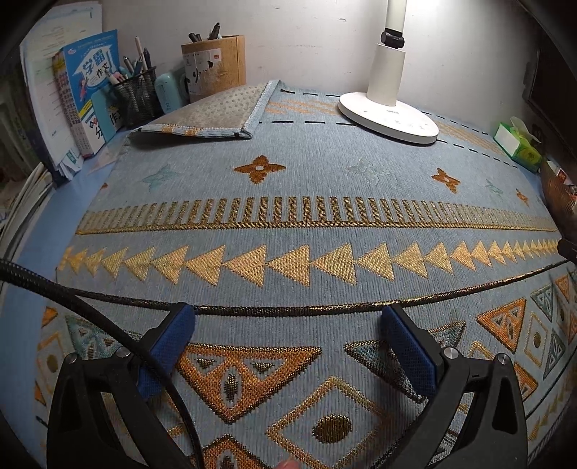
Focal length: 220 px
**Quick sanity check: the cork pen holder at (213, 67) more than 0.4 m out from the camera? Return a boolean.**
False

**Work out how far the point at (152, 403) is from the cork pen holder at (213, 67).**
0.357 m.

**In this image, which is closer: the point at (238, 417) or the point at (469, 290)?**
The point at (238, 417).

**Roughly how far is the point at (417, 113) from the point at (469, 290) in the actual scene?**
0.305 m.

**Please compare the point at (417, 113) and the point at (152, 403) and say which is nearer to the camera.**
The point at (152, 403).

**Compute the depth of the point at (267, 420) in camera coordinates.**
0.081 m.

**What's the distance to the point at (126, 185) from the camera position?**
0.185 m.

